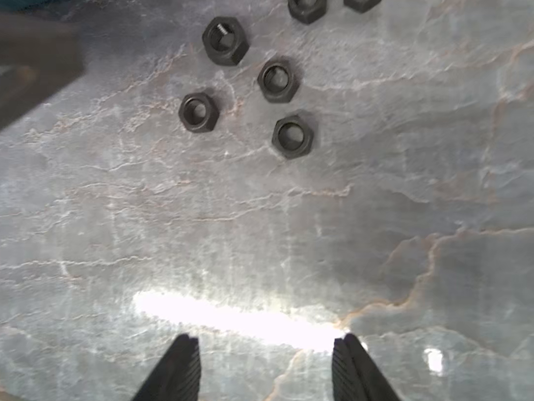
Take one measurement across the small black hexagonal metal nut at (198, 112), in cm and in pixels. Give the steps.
True span ≈ 2.4 cm
Endpoints: (181, 105), (217, 120)
Apparent span = √((217 − 181)² + (120 − 105)²) = 39 px
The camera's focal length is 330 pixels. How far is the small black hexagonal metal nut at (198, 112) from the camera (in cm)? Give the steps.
Distance from the camera = focal length × true span ÷ apparent span = 330 × 2.4 ÷ 39 = 20.3 cm
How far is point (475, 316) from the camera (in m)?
0.163
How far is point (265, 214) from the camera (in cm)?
19.0
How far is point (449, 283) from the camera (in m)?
0.167
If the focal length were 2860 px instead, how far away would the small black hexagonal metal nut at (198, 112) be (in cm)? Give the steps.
Distance from the camera = focal length × true span ÷ apparent span = 2860 × 2.4 ÷ 39 = 176.0 cm
